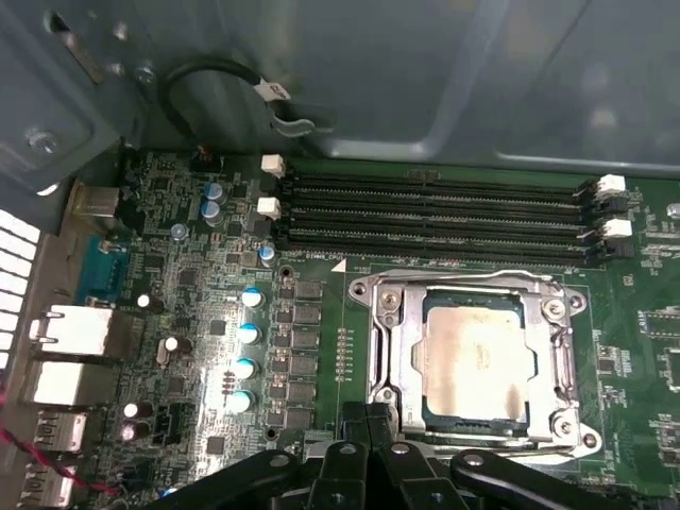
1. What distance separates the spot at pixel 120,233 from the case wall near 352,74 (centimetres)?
11.9
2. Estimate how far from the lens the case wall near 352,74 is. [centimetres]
15.3
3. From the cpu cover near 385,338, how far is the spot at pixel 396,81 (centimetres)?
9.9
